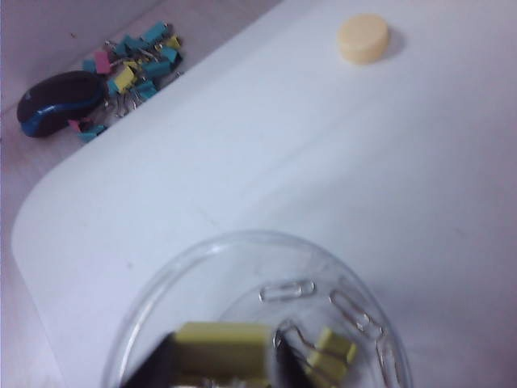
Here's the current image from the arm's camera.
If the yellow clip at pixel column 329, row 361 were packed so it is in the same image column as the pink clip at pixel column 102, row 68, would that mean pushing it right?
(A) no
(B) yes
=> (A) no
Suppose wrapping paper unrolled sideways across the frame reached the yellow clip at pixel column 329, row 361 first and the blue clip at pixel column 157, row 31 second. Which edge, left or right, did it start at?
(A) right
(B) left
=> (A) right
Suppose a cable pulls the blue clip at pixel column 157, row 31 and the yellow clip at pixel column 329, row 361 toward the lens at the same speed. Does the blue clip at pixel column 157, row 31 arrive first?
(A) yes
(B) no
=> (B) no
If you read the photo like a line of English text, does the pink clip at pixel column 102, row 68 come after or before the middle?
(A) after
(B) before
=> (B) before
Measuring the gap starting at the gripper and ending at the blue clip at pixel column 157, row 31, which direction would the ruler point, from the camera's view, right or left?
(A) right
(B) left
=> (B) left
